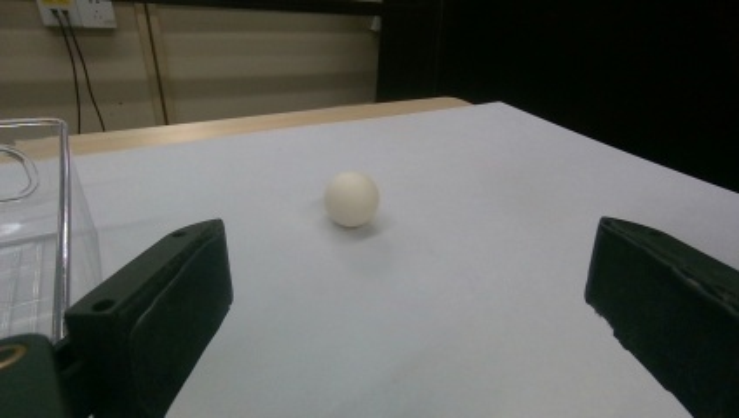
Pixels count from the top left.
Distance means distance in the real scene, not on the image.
If I drew a straight line from point (474,126) to point (352,385), how long would it be?
around 15.7 in
Taking point (230,387) as the closer one, how much farther is point (474,126)?
around 12.8 in
camera to point (422,242) distance pls
around 10.8 in
